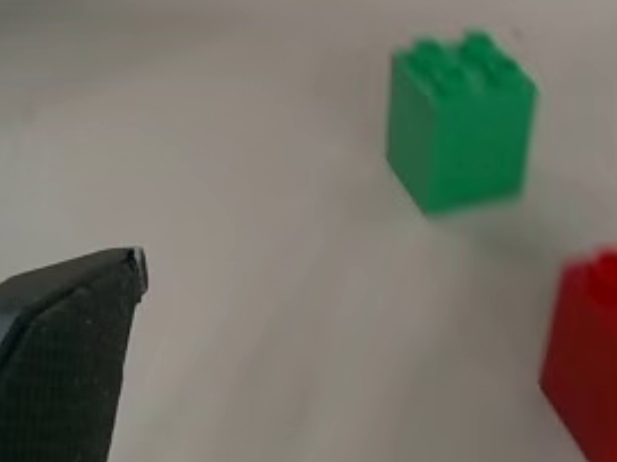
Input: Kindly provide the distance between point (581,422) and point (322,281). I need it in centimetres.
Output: approx 7.7 cm
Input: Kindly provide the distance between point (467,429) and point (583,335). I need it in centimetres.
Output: approx 3.5 cm
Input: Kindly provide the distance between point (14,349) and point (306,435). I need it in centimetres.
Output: approx 13.0 cm
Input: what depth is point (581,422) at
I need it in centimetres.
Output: It's roughly 19.0 cm from the lens.
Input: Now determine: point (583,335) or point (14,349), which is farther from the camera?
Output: Point (583,335), I'd say.
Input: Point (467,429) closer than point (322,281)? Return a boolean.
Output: True
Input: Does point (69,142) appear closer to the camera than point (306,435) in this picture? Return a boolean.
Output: False
